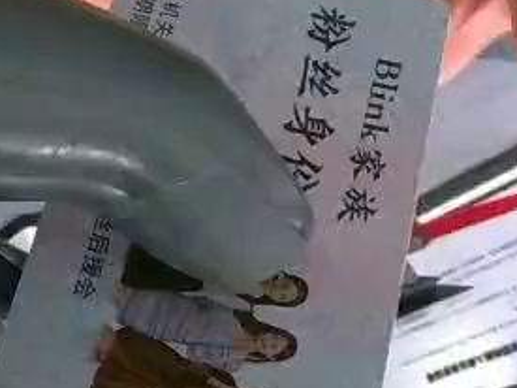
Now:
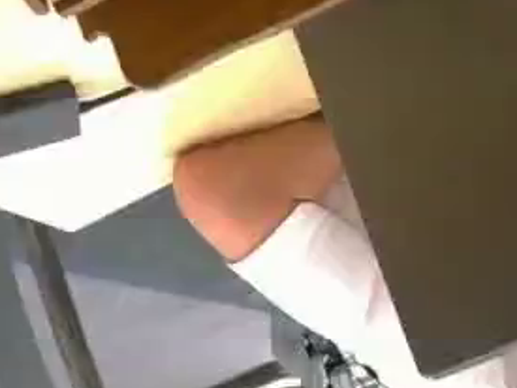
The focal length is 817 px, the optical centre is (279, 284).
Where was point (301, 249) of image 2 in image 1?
out of view
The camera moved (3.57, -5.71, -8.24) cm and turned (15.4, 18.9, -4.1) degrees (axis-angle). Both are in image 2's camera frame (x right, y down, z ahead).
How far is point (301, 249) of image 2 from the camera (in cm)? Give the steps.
Match in image 1: out of view, so can't triangulate
Depth by eye ≈ 64.7 cm
